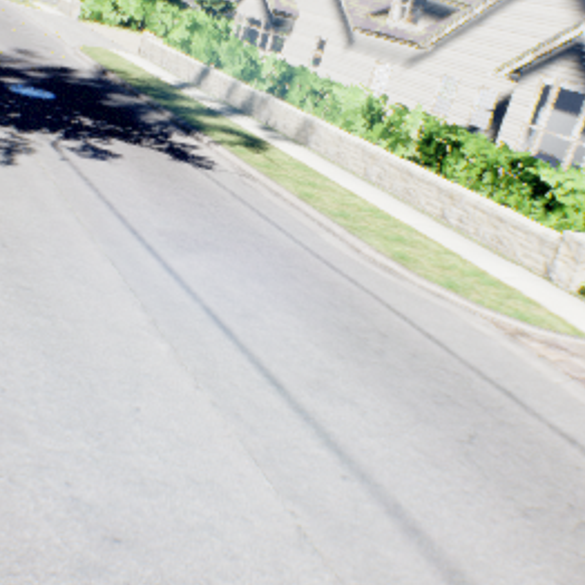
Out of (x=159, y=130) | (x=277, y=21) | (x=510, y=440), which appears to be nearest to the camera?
(x=510, y=440)

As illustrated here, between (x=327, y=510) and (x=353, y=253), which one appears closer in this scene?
(x=327, y=510)

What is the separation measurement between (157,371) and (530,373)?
15.0ft

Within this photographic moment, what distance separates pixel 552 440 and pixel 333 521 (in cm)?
301

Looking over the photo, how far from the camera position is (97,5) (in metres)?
35.7

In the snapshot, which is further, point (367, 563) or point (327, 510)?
point (327, 510)

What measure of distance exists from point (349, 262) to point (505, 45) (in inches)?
719

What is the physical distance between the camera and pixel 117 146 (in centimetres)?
1278

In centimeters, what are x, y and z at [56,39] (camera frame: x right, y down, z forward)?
(-879, -944, 2479)

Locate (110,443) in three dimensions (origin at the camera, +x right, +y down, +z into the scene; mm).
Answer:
(-1278, 1004, 5135)

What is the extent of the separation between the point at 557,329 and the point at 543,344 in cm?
63

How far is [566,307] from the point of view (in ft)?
37.2

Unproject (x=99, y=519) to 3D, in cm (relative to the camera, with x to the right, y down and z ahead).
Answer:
(-117, 130, 448)

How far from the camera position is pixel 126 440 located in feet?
17.1

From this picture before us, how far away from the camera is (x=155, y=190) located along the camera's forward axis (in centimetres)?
1092

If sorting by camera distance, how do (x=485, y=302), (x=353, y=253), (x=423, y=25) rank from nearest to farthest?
1. (x=485, y=302)
2. (x=353, y=253)
3. (x=423, y=25)

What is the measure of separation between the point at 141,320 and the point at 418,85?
24337mm

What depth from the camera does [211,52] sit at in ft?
77.1

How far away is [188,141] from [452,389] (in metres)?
9.28

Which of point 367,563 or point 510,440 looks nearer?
point 367,563

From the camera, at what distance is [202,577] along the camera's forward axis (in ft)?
14.3

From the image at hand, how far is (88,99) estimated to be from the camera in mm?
16091

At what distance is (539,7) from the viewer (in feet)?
79.1
